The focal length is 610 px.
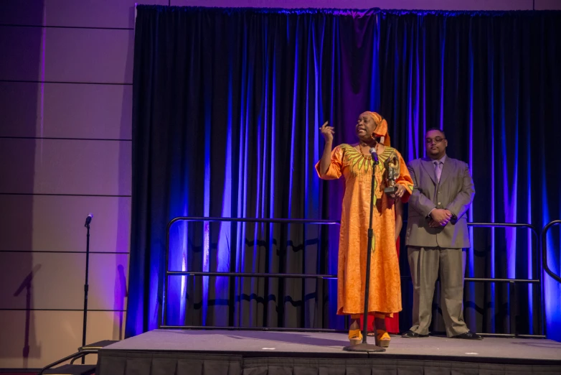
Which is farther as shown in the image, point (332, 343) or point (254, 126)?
point (254, 126)

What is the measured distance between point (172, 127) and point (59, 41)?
1.31 metres

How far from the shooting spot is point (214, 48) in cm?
537

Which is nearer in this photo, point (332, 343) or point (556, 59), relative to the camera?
point (332, 343)

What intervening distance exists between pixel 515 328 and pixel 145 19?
13.3ft

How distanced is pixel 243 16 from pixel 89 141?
1.75 meters

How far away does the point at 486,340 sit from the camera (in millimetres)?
4457

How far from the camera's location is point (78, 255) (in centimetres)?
531

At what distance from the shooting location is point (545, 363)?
11.4ft

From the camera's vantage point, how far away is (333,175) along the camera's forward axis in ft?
12.7

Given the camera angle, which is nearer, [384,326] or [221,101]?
[384,326]

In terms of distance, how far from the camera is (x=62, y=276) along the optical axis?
17.4 ft

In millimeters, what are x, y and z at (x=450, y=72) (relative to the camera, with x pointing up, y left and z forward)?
(998, -1470, 5320)

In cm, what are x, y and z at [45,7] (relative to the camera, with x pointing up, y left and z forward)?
(160, 209, 547)

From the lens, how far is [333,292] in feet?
16.9

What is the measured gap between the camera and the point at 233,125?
17.5ft

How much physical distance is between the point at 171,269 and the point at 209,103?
1.46 m

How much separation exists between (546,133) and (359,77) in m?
1.68

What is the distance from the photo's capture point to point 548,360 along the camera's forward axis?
3451mm

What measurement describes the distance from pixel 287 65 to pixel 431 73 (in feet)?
4.14

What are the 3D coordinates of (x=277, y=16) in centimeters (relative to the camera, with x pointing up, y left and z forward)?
(150, 2, 541)
